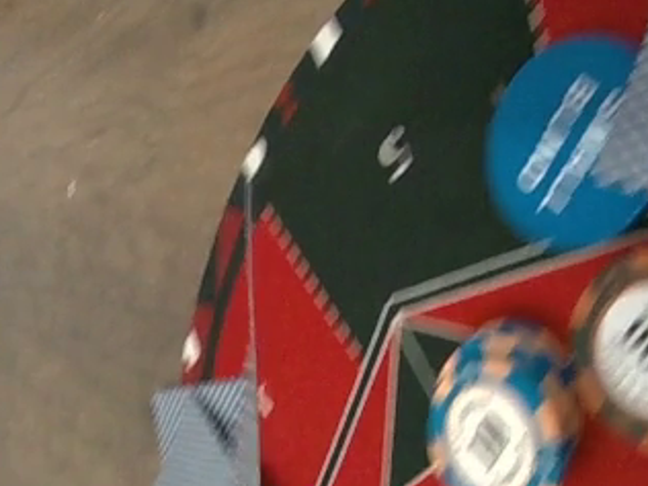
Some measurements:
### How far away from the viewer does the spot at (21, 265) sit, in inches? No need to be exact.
Approx. 23 inches.

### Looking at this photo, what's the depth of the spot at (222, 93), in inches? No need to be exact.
Approx. 13 inches.

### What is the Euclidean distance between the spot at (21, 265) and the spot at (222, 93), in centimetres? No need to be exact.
Approx. 31 centimetres.

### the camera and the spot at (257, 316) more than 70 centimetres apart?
No.

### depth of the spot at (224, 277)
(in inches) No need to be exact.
Approx. 13 inches.

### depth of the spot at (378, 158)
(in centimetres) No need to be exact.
Approx. 25 centimetres.

